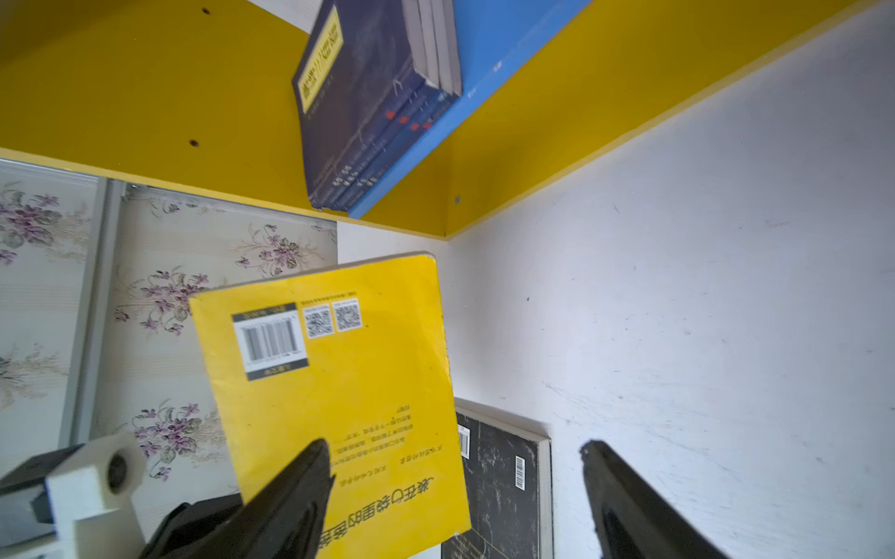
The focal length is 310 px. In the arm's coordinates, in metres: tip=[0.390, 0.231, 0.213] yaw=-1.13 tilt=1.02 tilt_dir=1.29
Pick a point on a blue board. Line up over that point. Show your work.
Blue board: pixel (505, 30)
Going straight down, the gripper lands at: (671, 376)
Offset right in the image ≈ -0.022 m
Offset up in the image ≈ 0.186 m
Image right, in the arm's axes = (cos(yaw), sin(yaw)) = (cos(-1.13), sin(-1.13)) = (0.427, -0.904)
Image up, in the arm's axes = (-sin(yaw), cos(yaw)) = (0.904, 0.427)
Move = offset right × image right + offset up × image up = -0.022 × (0.427, -0.904) + 0.186 × (0.904, 0.427) = (0.159, 0.099) m
New position = tip + move = (0.390, 0.231) + (0.159, 0.099) = (0.549, 0.330) m
Length of the move = √(0.159² + 0.099²) = 0.187 m
Lined up before the move (within 0.02 m)? 0.187 ≥ 0.02, so no
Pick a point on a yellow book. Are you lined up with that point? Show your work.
Yellow book: pixel (324, 350)
Going straight down, the gripper lands at: (671, 376)
Offset right in the image ≈ -0.129 m
Offset up in the image ≈ 0.021 m
Image right, in the arm's axes = (cos(yaw), sin(yaw)) = (cos(-1.13), sin(-1.13)) = (0.427, -0.904)
Image up, in the arm's axes = (-sin(yaw), cos(yaw)) = (0.904, 0.427)
Move = offset right × image right + offset up × image up = -0.129 × (0.427, -0.904) + 0.021 × (0.904, 0.427) = (-0.036, 0.126) m
New position = tip + move = (0.390, 0.231) + (-0.036, 0.126) = (0.354, 0.357) m
Length of the move = √((-0.036)² + 0.126²) = 0.131 m
Lined up (within 0.02 m)? 0.131 ≥ 0.02, so no
